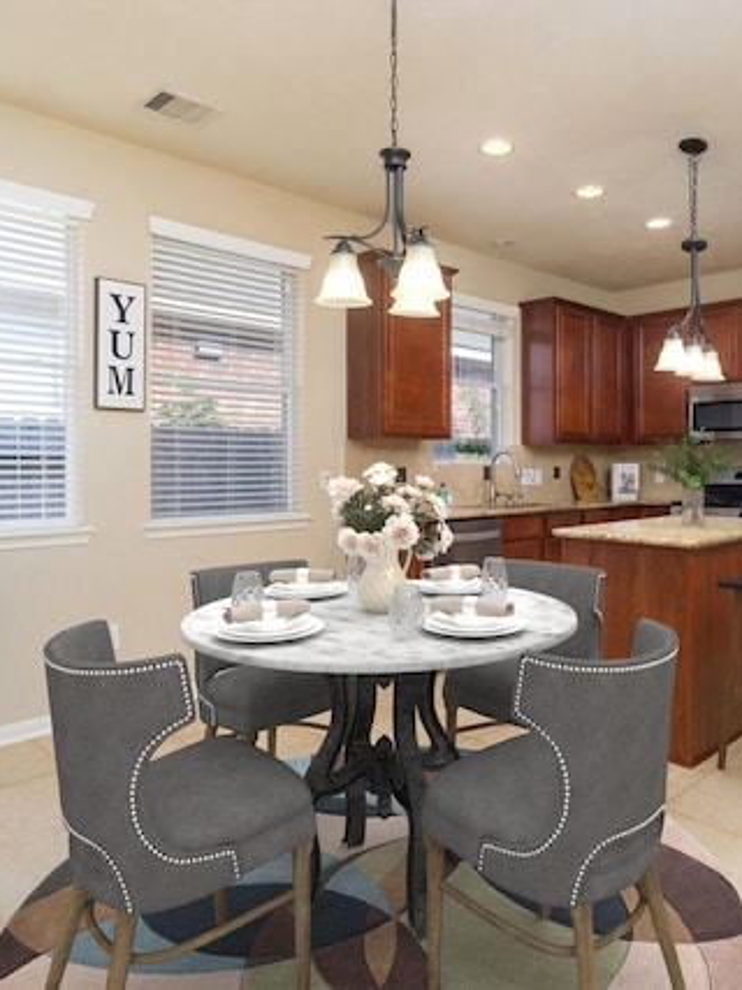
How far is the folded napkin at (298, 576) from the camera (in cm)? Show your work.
Endpoints: (269, 575), (336, 574)
Real size ≈ 23.0 cm
Size in pixels = √((336 − 269)² + (575 − 574)²) = 67 px
Focal length ≈ 750 px
Distance from the camera = focal length × real size / size in pixels = 750 × 23.0 / 67 = 257.5 cm
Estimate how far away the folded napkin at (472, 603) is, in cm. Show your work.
Endpoints: (427, 603), (514, 608)
Real size ≈ 23.3 cm
Size in pixels = √((514 − 427)² + (608 − 603)²) = 87 px
Distance from the camera = focal length × real size / size in pixels = 750 × 23.3 / 87 = 200.9 cm
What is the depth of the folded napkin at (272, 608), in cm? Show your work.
Endpoints: (223, 613), (310, 607)
Real size ≈ 22.8 cm
Size in pixels = √((310 − 223)² + (613 − 607)²) = 87 px
Distance from the camera = focal length × real size / size in pixels = 750 × 22.8 / 87 = 196.6 cm
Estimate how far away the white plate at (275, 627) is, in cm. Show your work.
Endpoints: (212, 632), (325, 627)
Real size ≈ 28.1 cm
Size in pixels = √((325 − 212)² + (632 − 627)²) = 113 px
Distance from the camera = focal length × real size / size in pixels = 750 × 28.1 / 113 = 186.5 cm
